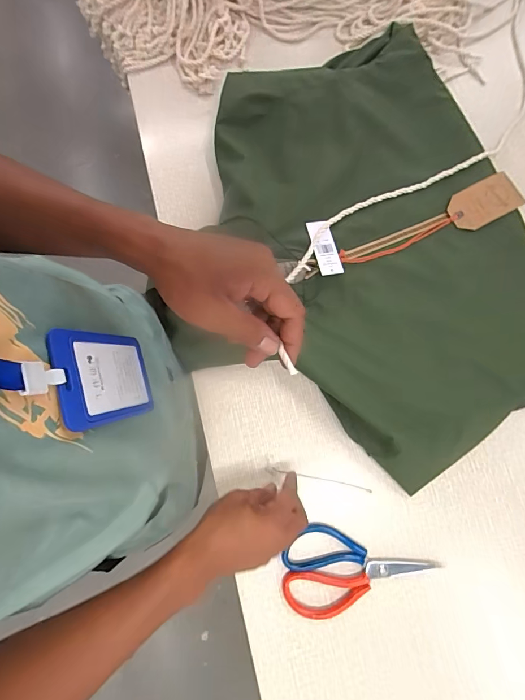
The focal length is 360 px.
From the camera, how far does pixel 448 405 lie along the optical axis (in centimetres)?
45.3

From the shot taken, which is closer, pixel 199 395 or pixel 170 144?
pixel 199 395

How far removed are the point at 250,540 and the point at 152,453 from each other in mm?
134

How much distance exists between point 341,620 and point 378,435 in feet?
0.753

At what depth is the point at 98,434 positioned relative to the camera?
25.8cm

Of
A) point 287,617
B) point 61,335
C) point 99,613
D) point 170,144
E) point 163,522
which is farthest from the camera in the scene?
point 170,144

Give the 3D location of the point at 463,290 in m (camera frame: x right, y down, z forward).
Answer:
(0.272, -0.081, 0.494)

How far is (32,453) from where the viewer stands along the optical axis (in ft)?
0.671

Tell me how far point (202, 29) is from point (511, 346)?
2.224 ft

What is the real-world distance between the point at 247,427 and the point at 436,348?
0.269 meters

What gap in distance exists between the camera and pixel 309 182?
0.515m

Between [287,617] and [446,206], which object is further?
[446,206]

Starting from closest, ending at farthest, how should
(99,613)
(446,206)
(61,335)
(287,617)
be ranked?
(61,335) → (99,613) → (287,617) → (446,206)

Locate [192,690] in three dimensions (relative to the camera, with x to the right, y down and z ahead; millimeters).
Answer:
(-204, 1001, 1072)

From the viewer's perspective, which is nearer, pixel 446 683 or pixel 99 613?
pixel 99 613

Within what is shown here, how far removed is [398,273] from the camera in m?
0.503

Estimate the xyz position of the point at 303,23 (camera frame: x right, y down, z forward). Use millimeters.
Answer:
(69, -550, 613)

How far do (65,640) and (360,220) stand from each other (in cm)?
55.8

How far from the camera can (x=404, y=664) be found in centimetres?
44.0

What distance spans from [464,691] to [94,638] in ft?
1.421

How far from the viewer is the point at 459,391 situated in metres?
0.460

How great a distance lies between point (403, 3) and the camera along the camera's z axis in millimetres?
599

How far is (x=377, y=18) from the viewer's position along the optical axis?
0.614m
